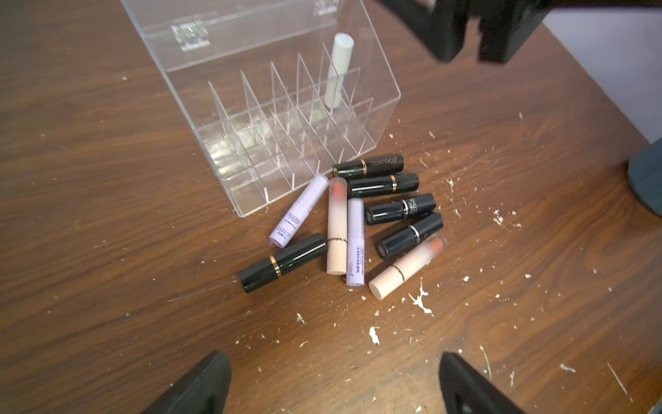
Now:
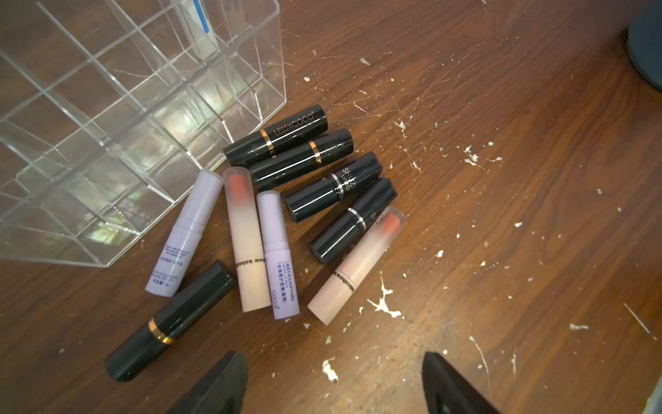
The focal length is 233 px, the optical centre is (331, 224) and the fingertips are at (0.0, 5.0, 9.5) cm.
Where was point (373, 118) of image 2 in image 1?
[431, 173]
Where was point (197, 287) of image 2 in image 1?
[304, 245]
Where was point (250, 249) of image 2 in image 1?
[341, 231]
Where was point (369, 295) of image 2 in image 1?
[411, 291]
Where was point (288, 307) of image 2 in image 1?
[359, 277]
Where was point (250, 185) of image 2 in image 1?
[345, 192]
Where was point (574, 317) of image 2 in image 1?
[565, 360]
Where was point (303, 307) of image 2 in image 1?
[366, 283]
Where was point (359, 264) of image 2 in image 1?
[410, 264]
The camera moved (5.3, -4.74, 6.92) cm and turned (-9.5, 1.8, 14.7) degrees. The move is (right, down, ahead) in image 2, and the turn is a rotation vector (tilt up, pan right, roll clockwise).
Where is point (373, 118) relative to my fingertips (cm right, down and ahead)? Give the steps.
In image 1: (431, 173)
Lens distortion: small
Without the rotation = (431, 173) rotated by (9.5, -1.8, -14.7) degrees = (406, 107)
Disparity in x = 406 - 373 = 33 px
Pixels from centre = 406 - 331 = 75 px
Depth = (focal length * move right - pixels from centre * move ahead) / disparity = (233 * 5.3 - 75 * 6.92) / 33 = (1234.9 - 519) / 33 = 715.9 / 33 = 21.7 cm
Right of the camera ~ 3.9 cm
Down from the camera ~ -9.2 cm
From the fingertips = (right, down, depth) - fingertips = (3.9, -9.2, 21.7) - (0.0, 5.0, 9.5) = (3.9, -14.2, 12.2) cm
Is that point where the fingertips would close? no
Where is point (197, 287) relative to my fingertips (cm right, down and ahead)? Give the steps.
In image 1: (304, 245)
Lens distortion: small
Without the rotation = (304, 245) rotated by (9.5, -1.8, -14.7) degrees = (298, 214)
Disparity in x = 298 - 197 = 101 px
Pixels from centre = 298 - 331 = -33 px
Depth = (focal length * move right - pixels from centre * move ahead) / disparity = (233 * 5.3 - (-33) * 6.92) / 101 = (1234.9 - (-228.36)) / 101 = 1463.26 / 101 = 14.5 cm
Right of the camera ~ -8.3 cm
Down from the camera ~ 3.7 cm
From the fingertips = (right, down, depth) - fingertips = (-8.3, 3.7, 14.5) - (0.0, 5.0, 9.5) = (-8.3, -1.3, 5.0) cm
Is that point where the fingertips would close? no
